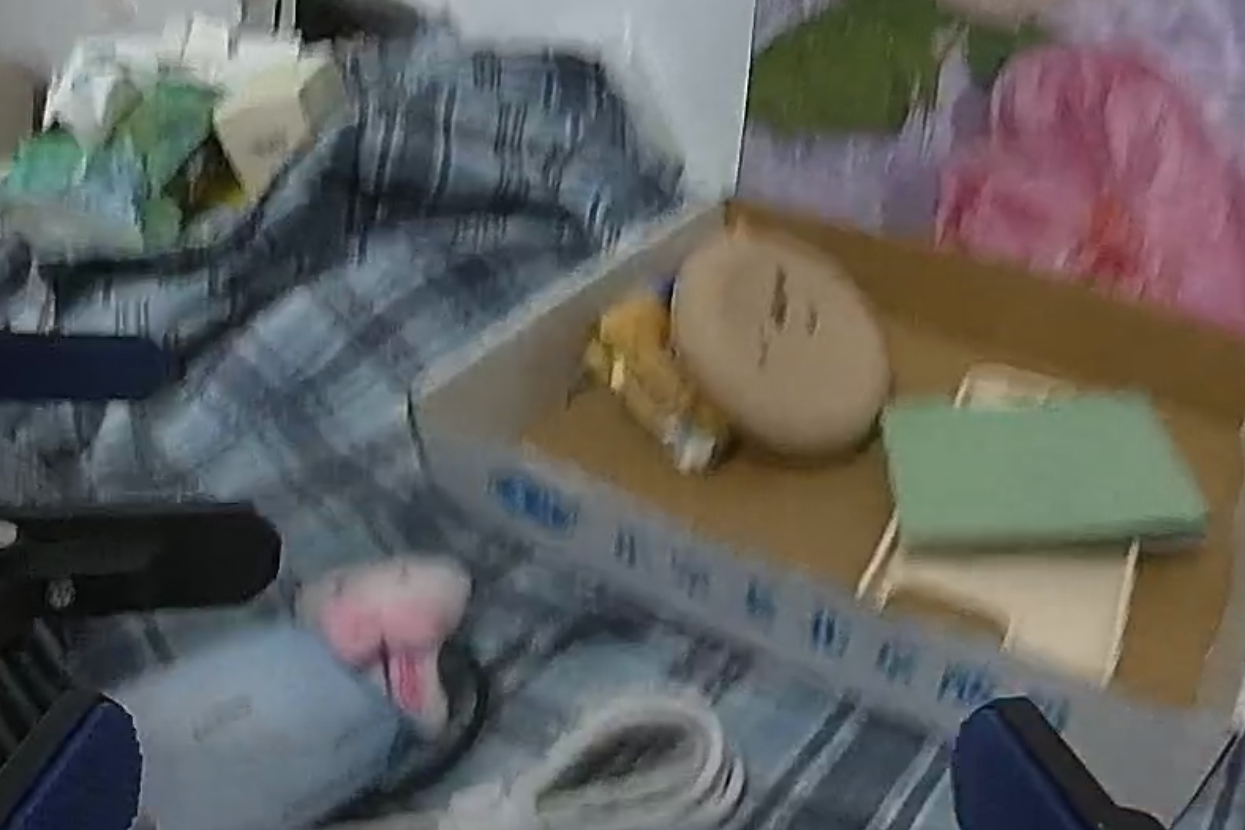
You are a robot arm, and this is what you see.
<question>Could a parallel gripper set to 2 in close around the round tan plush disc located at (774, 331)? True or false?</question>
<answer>false</answer>
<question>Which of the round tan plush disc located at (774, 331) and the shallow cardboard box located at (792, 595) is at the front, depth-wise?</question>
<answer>the shallow cardboard box</answer>
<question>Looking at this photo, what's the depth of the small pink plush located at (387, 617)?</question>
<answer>9.3 in</answer>
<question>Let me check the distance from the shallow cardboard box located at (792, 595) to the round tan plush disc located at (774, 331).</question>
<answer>4.6 in</answer>
